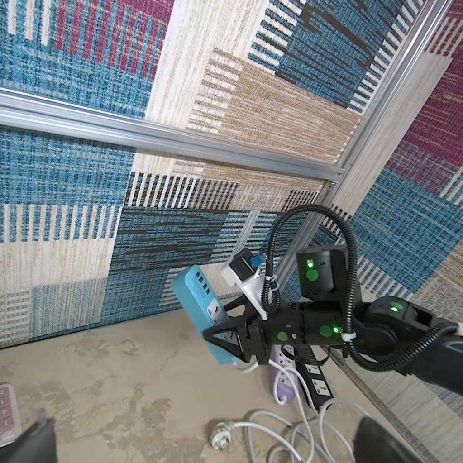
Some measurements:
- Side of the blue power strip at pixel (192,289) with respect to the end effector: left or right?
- left
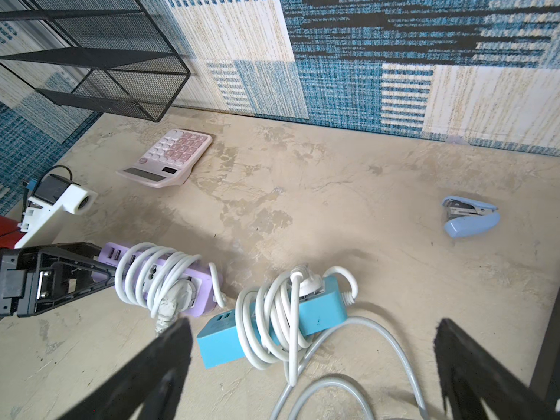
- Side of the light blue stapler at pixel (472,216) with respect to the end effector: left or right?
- right
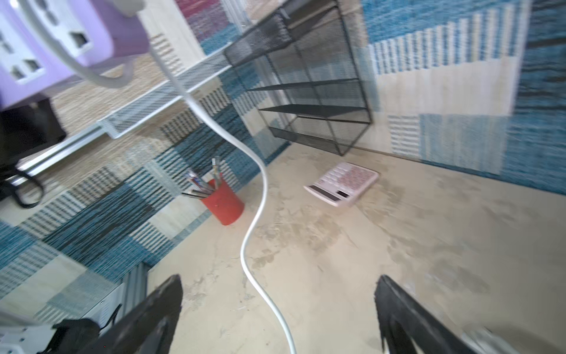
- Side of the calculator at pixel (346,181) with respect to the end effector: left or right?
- right
